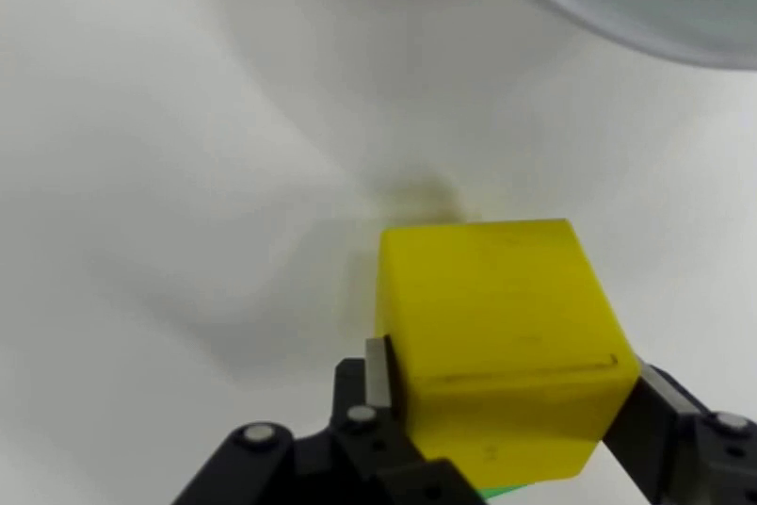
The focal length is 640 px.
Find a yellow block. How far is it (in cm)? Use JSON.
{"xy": [516, 359], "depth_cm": 14.1}
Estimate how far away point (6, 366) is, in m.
0.196
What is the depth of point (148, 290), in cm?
19.2
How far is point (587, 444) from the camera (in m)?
0.158
